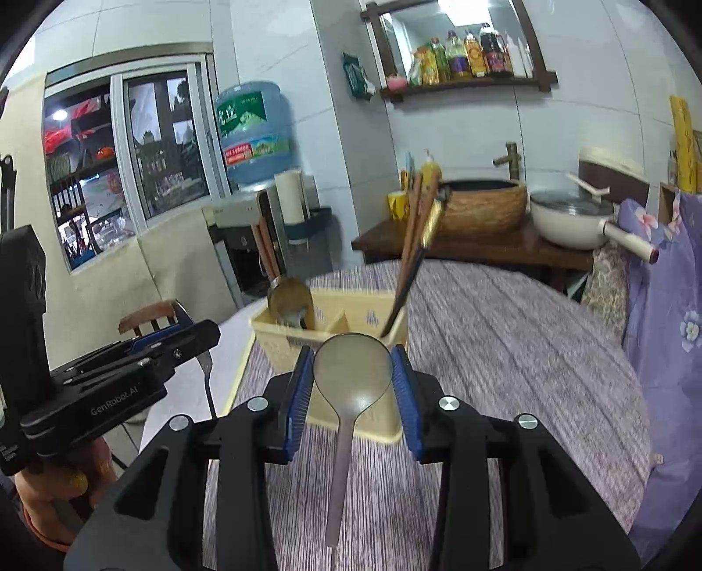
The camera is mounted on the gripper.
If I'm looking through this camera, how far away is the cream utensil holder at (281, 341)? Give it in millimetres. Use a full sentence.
The image puts the cream utensil holder at (281, 341) at a depth of 232 mm.

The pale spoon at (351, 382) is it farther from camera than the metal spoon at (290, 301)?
No

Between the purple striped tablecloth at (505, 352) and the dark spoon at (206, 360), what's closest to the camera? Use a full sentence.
Between the purple striped tablecloth at (505, 352) and the dark spoon at (206, 360), the one that comes first in depth is the dark spoon.

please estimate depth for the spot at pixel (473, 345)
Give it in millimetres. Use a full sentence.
From the lens, the spot at pixel (473, 345) is about 365 mm away.

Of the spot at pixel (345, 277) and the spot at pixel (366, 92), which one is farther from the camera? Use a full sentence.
Out of the spot at pixel (366, 92) and the spot at pixel (345, 277), the one further from the camera is the spot at pixel (366, 92).

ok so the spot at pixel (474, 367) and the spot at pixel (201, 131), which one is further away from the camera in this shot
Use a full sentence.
Between the spot at pixel (474, 367) and the spot at pixel (201, 131), the one lying at greater depth is the spot at pixel (201, 131).

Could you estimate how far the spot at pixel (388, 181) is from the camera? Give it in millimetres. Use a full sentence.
Along the camera's viewing axis, the spot at pixel (388, 181) is 1106 mm out.

